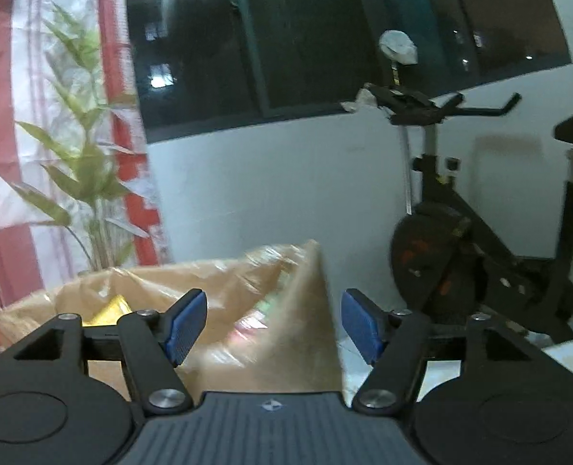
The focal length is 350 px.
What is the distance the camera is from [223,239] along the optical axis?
131.3cm

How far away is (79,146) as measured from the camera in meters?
0.728

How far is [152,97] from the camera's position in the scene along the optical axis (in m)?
1.337

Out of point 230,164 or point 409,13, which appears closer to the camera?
point 230,164

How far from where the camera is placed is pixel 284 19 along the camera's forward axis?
5.057 feet

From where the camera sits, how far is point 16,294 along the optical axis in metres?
0.564

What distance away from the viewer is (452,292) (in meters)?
1.254

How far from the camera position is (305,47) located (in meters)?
1.590

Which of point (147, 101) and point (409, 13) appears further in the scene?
point (409, 13)

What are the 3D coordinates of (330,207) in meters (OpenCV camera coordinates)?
(0.188, -0.107, 1.516)

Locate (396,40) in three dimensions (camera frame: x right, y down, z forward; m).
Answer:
(0.562, -0.943, 1.538)

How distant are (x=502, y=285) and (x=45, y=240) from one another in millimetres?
1266

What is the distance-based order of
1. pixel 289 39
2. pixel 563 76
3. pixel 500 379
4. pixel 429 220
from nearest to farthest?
1. pixel 500 379
2. pixel 563 76
3. pixel 429 220
4. pixel 289 39

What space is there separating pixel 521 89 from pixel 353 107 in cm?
80.4

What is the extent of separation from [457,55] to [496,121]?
1.477 feet

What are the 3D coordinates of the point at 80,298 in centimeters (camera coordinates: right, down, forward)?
(-24.7, 8.4, 37.8)

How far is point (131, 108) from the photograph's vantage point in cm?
88.0

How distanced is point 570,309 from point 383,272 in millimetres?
918

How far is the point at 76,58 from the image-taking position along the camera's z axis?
2.337 feet

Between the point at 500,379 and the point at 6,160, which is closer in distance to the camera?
the point at 500,379

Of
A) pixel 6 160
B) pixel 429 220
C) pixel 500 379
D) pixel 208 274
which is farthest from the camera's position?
pixel 429 220

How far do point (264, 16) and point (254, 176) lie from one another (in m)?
0.828

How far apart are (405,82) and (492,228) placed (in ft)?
2.860
